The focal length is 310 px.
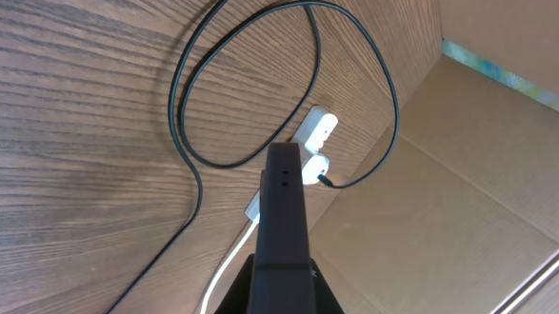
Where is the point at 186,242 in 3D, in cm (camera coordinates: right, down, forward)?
(-12.7, 11.6, 42.3)

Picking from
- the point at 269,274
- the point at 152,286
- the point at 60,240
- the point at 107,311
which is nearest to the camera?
the point at 269,274

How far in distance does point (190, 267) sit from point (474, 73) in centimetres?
71.2

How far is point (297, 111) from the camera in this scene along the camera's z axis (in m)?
0.417

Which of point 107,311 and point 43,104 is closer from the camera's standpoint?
point 43,104

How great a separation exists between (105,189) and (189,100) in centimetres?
10.8

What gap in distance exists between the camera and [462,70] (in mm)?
698

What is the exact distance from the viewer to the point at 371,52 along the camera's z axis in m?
0.472

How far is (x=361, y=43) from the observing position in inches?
16.93

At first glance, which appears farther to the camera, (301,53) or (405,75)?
(405,75)

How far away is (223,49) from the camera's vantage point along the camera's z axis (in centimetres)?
27.0

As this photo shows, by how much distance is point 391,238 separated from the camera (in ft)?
2.453

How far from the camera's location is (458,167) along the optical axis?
2.253 ft

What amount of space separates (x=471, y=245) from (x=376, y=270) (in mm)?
223

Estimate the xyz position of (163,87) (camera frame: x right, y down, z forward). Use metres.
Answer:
(-0.093, -0.056, 0.251)

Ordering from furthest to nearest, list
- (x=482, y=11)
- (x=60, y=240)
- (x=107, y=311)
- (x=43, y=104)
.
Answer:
(x=482, y=11) → (x=107, y=311) → (x=60, y=240) → (x=43, y=104)

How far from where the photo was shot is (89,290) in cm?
34.2

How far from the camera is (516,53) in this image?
52.4 cm

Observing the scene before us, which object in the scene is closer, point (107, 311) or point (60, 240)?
point (60, 240)

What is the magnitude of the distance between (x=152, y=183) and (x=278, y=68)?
0.177 metres

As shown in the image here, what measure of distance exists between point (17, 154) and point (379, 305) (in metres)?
0.780

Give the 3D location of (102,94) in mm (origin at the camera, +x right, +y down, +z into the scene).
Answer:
(-125, -44, 220)

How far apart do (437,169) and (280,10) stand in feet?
1.905
